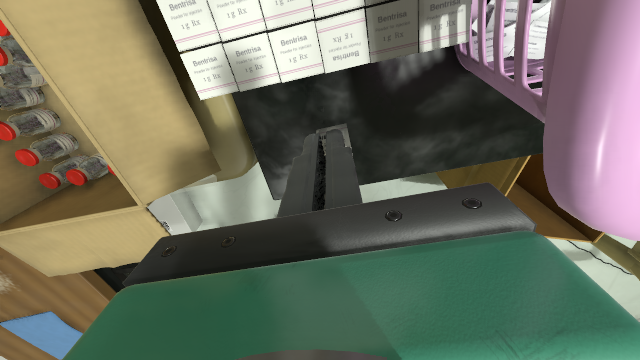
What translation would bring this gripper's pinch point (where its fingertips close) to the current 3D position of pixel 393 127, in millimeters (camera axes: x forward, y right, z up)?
(101, 82, 36)

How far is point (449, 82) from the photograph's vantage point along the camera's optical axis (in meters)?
0.258

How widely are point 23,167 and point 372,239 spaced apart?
0.467 metres

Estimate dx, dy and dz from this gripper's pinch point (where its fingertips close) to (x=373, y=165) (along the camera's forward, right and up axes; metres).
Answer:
(0.127, 0.064, -0.007)

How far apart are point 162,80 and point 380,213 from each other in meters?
0.230

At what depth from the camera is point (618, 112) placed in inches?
2.65

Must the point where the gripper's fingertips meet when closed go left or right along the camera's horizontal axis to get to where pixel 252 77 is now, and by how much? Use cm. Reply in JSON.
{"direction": "left", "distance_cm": 6.0}

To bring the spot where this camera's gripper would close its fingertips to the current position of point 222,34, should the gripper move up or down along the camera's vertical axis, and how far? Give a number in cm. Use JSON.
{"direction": "up", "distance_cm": 8.5}

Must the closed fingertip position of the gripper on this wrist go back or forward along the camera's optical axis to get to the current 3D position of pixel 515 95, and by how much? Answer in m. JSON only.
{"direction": "back", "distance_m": 0.038}

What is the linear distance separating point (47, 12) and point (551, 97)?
0.959ft

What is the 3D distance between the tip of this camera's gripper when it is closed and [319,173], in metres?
0.052

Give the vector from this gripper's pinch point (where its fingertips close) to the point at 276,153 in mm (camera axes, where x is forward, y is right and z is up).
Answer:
(123, -60, 8)

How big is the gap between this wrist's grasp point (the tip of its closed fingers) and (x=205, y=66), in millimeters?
118

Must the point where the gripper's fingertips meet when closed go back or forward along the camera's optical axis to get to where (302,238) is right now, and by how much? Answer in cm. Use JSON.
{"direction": "back", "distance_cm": 11.5}

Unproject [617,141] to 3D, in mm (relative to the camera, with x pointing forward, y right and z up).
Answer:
(71, 88, 11)

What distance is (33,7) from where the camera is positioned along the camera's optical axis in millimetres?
163

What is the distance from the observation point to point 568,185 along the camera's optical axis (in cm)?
8.7

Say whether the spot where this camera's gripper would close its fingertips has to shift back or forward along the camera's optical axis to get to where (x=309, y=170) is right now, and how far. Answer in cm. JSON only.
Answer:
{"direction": "back", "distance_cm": 5.6}

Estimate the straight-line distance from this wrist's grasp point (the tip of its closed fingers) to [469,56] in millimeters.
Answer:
142

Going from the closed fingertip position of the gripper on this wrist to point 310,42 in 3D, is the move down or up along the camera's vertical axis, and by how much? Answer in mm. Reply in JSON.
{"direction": "up", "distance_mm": 80}
